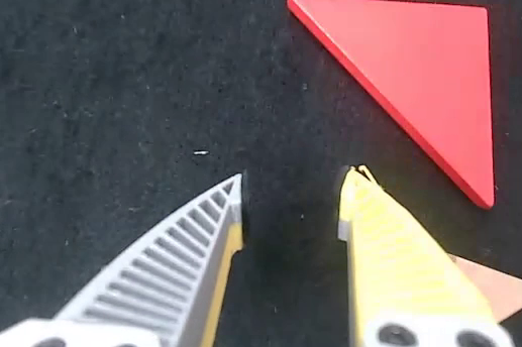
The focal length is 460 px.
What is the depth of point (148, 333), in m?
0.073
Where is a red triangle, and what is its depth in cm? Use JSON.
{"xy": [414, 76], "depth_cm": 15.5}
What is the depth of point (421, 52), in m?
0.156
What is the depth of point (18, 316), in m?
0.137
